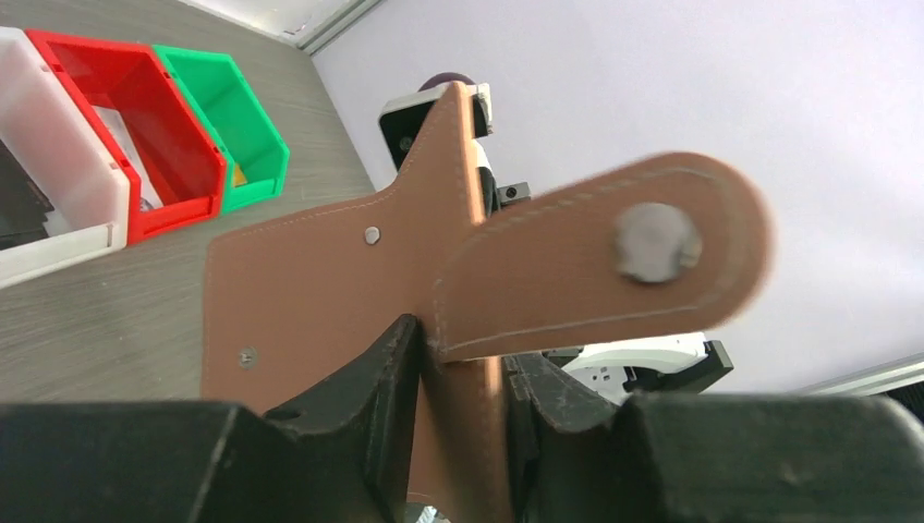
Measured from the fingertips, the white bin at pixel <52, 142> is 16.9 in away.
